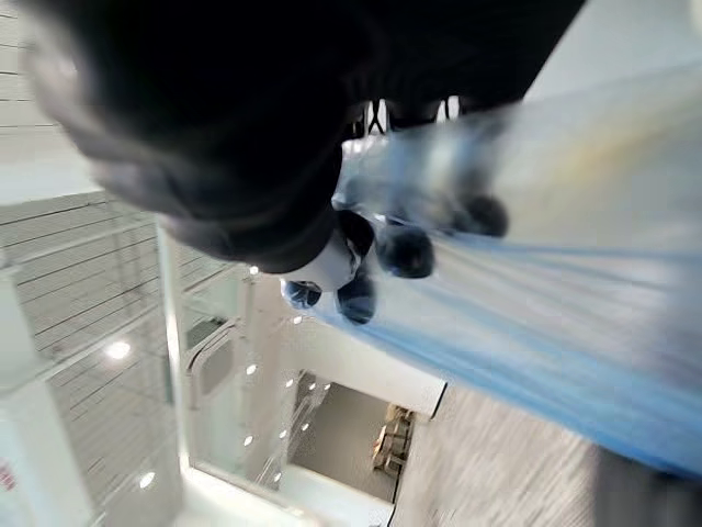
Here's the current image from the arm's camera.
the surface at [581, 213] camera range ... 7.5 cm
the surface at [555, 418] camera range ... 8.5 cm
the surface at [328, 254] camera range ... 7.0 cm
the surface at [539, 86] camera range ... 12.2 cm
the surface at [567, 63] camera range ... 18.2 cm
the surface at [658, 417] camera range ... 7.0 cm
